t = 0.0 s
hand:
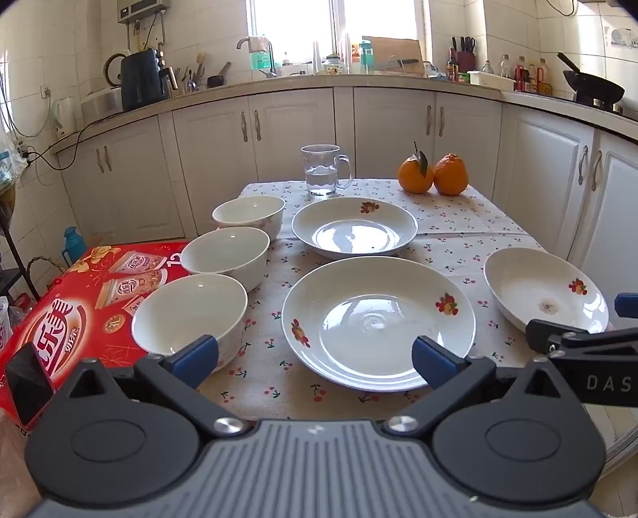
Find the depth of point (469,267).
365 millimeters
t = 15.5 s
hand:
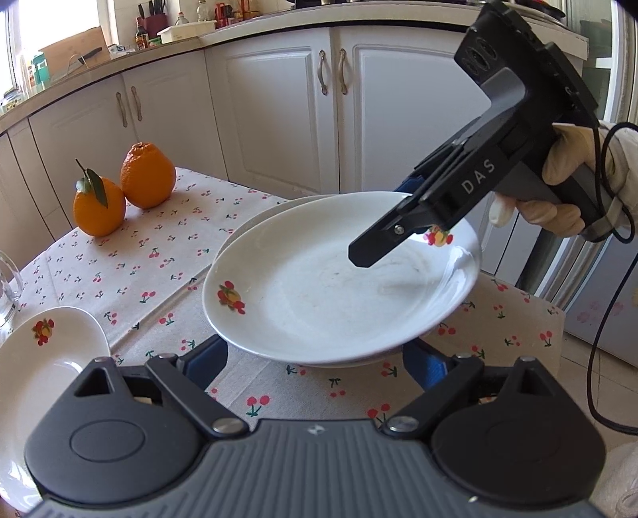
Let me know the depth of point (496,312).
203 millimeters
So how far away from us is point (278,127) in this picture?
977 millimeters
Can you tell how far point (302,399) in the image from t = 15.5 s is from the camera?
169 millimeters
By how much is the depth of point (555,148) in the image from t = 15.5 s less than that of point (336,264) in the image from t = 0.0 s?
207 millimeters
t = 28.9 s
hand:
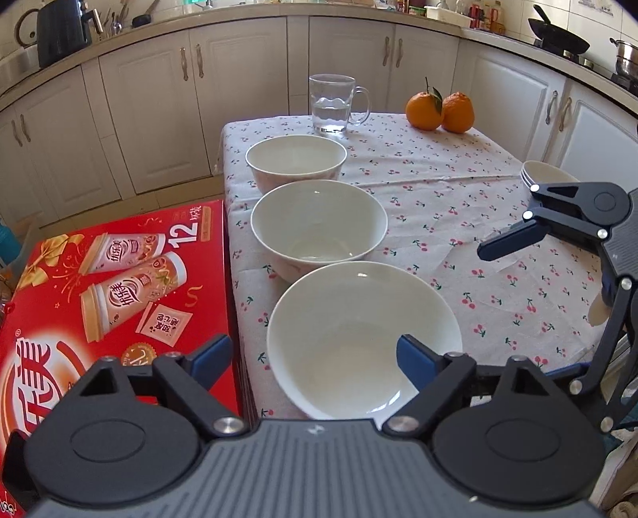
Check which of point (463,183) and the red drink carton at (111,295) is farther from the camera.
Point (463,183)
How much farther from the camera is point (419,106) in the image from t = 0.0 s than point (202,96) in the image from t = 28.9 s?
170 millimeters
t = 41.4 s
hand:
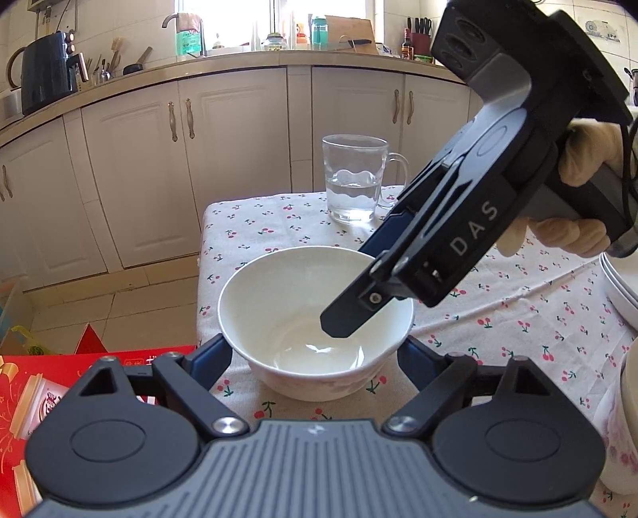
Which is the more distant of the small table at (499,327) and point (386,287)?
The small table at (499,327)
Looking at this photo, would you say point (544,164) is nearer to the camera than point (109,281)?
Yes
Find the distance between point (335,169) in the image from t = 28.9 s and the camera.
276 millimeters
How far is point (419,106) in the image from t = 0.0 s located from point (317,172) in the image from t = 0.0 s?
898 millimeters
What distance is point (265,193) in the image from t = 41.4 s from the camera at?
1079 millimeters
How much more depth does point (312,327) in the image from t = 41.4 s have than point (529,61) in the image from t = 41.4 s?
125 millimeters
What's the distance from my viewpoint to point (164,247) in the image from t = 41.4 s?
1063 millimeters
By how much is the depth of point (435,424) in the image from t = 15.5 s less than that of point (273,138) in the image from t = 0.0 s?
1163 millimeters
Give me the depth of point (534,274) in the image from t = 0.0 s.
322 millimeters
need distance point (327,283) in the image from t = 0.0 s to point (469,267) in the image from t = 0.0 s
201 millimeters
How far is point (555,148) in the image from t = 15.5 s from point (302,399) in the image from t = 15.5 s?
218 millimeters
